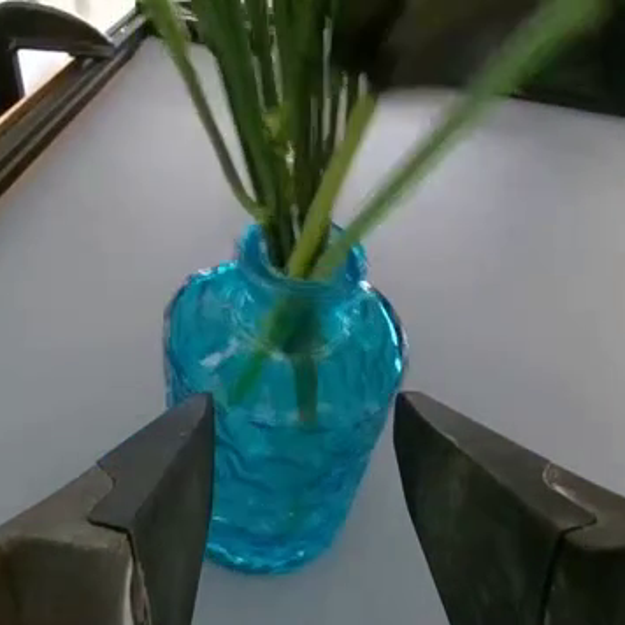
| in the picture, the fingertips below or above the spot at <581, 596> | Above. |
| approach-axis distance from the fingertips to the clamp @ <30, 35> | 0.349 metres. |
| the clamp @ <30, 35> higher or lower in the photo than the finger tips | Higher. |
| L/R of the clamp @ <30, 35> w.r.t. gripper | Left. |
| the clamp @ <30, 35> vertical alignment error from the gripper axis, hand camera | Up by 0.110 metres. |
